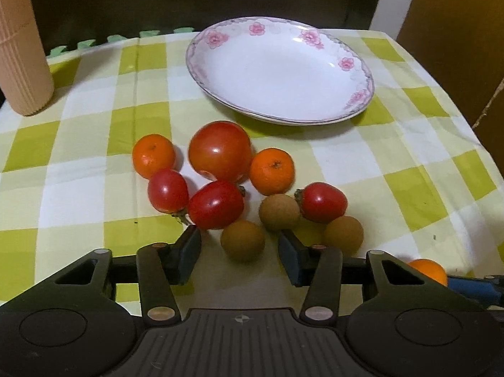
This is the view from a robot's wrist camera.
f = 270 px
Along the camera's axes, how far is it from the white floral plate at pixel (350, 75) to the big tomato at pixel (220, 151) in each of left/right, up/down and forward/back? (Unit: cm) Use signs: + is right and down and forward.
(-12.8, 9.0, -8.8)
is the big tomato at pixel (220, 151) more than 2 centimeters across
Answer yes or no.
Yes
